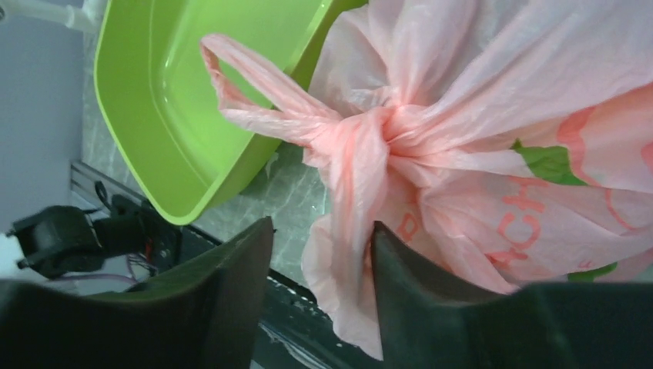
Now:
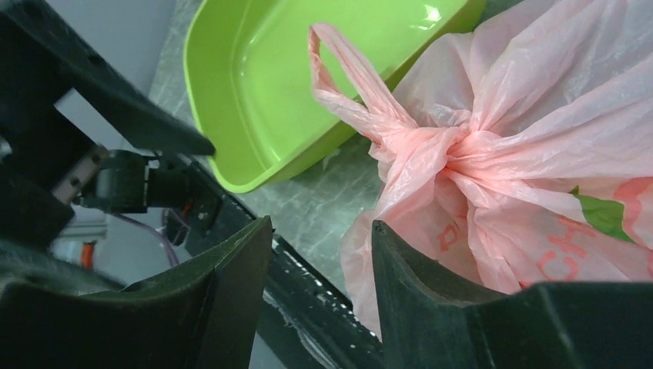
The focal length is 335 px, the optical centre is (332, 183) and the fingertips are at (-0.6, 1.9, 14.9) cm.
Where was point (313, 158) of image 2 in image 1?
[254, 167]
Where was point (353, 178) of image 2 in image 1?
[298, 179]
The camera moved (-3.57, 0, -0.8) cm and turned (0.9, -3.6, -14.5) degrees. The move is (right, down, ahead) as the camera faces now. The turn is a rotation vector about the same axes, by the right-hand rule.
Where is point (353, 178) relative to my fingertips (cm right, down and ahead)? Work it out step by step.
Same point in image 1: (298, 179)
Lens distortion: small
Without the rotation = (298, 179) rotated by (-0.9, 3.6, 14.5) degrees = (320, 179)
Disparity in x = 320 - 353 = -33 px
Pixels from centre = 320 - 332 = -12 px
Depth = (focal length * move right - pixels from centre * move ahead) / disparity = (335 * (-3.57) - (-12) * (-0.8)) / (-33) = (-1195.95 - 9.6) / (-33) = -1205.55 / (-33) = 36.5 cm
Right of the camera = (x - centre x) * depth / focal length = (353 - 332) * 36.5 / 335 = 2.3 cm
Down from the camera = (y - centre y) * depth / focal length = (178 - 183) * 36.5 / 335 = -0.5 cm
From the fingertips = (right, down, depth) - fingertips = (2.3, -0.5, 36.5) - (-0.6, 1.9, 14.9) = (2.9, -2.4, 21.6) cm
Is that point where the fingertips would close? no
